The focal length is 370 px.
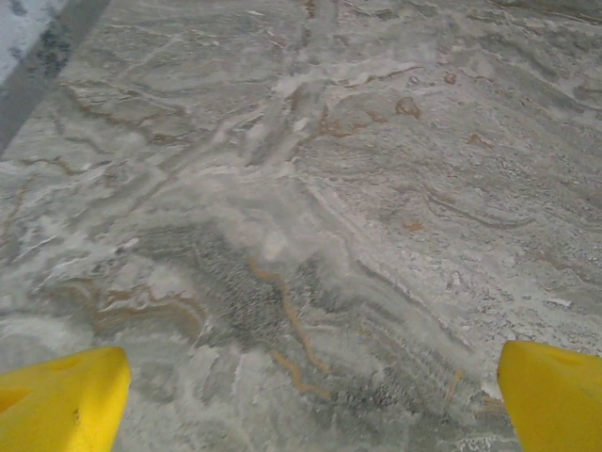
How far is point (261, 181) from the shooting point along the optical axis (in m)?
0.19

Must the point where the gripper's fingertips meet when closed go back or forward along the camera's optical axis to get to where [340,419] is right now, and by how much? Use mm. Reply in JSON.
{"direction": "forward", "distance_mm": 46}

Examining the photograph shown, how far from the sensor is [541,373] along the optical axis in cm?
7.6

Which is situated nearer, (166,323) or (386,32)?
(166,323)

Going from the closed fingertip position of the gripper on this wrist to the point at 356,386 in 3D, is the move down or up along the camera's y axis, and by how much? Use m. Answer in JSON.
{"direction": "down", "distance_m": 0.027}

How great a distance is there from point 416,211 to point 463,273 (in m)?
0.04

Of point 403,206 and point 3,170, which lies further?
point 3,170

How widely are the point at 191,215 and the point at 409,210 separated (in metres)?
0.11

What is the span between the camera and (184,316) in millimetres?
164

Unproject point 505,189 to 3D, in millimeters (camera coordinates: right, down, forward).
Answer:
(97, -18, 177)

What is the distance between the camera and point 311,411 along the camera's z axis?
0.464 feet

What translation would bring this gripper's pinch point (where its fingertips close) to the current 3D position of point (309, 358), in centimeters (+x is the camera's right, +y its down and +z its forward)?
(0.0, 1.9, 5.8)

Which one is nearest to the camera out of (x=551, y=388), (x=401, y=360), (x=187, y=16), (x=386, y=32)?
(x=551, y=388)

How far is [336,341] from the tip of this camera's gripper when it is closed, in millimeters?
62

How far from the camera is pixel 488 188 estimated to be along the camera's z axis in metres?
0.18

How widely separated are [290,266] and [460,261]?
0.250ft

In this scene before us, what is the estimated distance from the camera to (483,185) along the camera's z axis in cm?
17.9

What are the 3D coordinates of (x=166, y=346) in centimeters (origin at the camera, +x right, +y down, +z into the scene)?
(-6.0, 5.2, 15.9)

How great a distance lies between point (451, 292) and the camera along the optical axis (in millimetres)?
157

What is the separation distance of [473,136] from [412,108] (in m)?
0.04

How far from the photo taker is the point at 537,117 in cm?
19.6

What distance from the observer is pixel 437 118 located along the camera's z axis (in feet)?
0.66

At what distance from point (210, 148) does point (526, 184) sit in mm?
165

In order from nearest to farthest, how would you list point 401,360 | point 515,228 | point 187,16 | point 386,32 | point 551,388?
point 551,388 → point 401,360 → point 515,228 → point 386,32 → point 187,16

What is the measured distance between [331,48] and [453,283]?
0.17 m

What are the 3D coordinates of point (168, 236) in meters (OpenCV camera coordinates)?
(-0.068, 0.005, 0.183)

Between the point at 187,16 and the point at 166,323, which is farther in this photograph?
the point at 187,16
